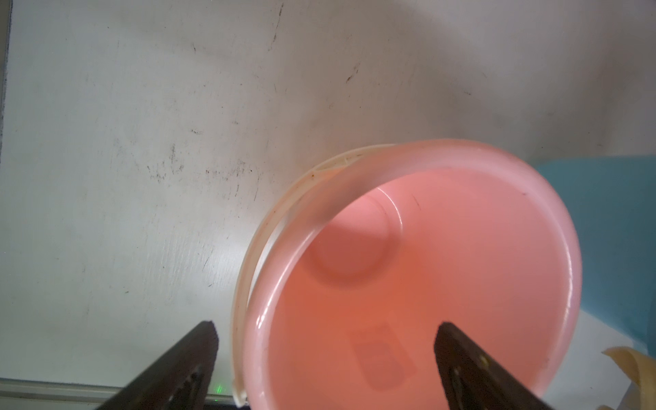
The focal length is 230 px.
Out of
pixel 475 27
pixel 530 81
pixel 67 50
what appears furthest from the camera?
pixel 530 81

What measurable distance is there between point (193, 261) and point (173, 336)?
0.10 m

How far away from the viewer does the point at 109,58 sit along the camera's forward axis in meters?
0.23

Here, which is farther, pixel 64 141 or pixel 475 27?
pixel 475 27

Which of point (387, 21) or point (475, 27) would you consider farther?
point (475, 27)

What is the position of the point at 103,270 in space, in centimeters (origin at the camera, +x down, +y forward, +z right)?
(7.1, 26.2, -25.7)

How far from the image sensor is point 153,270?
272 mm

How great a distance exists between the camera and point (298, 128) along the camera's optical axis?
271mm

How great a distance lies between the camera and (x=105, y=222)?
253 mm

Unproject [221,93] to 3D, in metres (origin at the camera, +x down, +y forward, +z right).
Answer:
(-0.113, 0.249, -0.115)

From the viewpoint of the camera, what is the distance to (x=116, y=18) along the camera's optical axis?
221 millimetres

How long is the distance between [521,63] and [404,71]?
0.560 feet

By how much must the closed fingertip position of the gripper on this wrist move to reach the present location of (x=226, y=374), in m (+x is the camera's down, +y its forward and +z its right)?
(0.170, 0.221, -0.140)

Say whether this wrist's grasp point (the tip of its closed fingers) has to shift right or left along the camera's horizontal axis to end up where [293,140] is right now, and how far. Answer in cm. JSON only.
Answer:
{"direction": "left", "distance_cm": 4.0}

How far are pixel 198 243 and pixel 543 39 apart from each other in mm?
512

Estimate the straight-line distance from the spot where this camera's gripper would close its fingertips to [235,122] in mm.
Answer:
236

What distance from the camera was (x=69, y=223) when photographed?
247 millimetres

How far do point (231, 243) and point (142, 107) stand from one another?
0.541ft

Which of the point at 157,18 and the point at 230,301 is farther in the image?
the point at 230,301

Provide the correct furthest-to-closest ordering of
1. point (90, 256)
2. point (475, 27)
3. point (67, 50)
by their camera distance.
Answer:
point (475, 27)
point (90, 256)
point (67, 50)

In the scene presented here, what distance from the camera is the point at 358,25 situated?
26.1 cm

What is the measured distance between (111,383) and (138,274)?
145mm

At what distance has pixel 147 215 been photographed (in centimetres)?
26.0

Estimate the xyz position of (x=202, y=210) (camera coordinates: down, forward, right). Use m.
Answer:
(0.007, 0.269, -0.147)

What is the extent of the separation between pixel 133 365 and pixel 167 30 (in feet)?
1.21

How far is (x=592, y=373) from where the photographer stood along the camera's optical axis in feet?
1.54

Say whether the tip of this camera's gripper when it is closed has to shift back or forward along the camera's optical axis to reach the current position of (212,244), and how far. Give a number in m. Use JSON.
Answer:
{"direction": "forward", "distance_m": 0.184}
